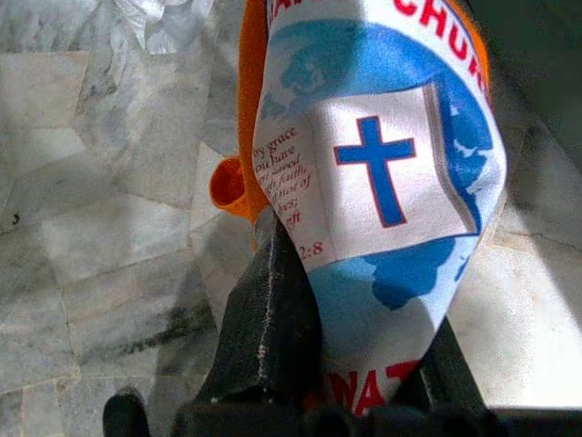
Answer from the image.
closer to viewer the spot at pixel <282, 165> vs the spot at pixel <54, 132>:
the spot at pixel <282, 165>
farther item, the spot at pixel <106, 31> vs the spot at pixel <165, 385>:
the spot at pixel <106, 31>
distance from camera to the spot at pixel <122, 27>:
86.8 cm
